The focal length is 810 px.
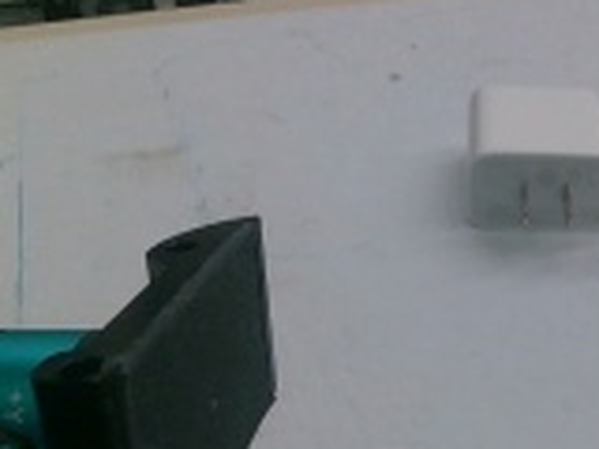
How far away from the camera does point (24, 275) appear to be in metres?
0.25

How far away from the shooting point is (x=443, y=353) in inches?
8.10

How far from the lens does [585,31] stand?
37.6 centimetres

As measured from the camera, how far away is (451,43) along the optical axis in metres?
0.37

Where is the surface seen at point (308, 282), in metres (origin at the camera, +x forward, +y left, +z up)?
(0.236, -0.004, -0.017)

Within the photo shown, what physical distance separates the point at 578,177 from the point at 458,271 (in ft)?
0.15

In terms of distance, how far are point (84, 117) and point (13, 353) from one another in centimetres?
25.9

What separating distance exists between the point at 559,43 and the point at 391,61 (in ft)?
0.27

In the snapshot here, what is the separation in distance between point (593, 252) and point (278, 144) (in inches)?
4.89

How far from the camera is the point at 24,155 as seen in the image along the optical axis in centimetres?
31.2

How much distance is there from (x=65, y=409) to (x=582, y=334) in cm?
16.3

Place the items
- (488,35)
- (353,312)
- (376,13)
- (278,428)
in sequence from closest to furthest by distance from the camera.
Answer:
(278,428), (353,312), (488,35), (376,13)

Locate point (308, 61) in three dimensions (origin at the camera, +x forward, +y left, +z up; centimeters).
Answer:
(36.6, -0.6, 7.1)

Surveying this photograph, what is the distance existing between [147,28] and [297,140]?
138mm

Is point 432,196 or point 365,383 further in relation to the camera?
point 432,196

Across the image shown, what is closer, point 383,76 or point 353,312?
point 353,312

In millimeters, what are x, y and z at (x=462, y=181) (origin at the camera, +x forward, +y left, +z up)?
(274, -56, 15)

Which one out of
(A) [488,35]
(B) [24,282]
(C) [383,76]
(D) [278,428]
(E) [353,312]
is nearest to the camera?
(D) [278,428]

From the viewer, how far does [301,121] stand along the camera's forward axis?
1.048ft

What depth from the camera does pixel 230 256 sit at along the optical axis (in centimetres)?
9.5

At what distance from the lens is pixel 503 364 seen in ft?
0.66

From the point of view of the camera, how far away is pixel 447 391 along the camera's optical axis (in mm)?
195

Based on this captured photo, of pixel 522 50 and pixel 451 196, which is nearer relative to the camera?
pixel 451 196
